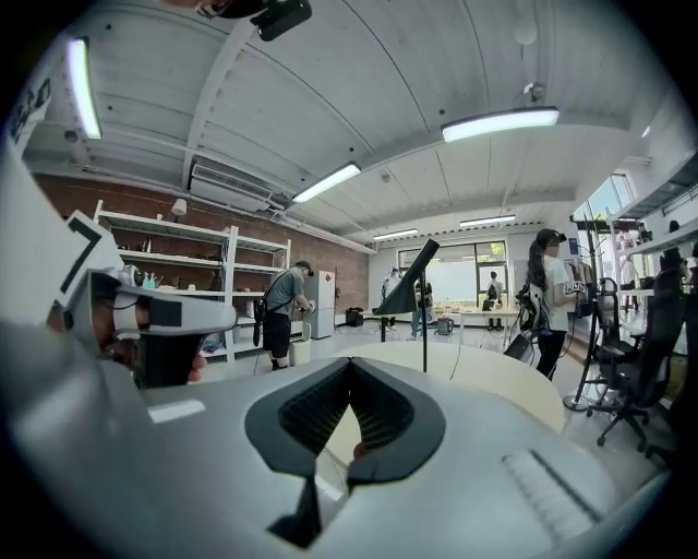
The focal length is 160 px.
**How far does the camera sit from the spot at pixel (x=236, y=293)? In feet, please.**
6.4 feet

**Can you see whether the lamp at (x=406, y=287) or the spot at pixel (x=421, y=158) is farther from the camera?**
the spot at pixel (x=421, y=158)

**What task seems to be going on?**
People are standing and working around a room while a gripper is held near a round table.

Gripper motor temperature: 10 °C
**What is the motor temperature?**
10 °C

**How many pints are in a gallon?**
8 pints

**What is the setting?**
A bright indoor workspace

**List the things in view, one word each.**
Gripper, table, shelves, people, chair, lights, windows, fridge

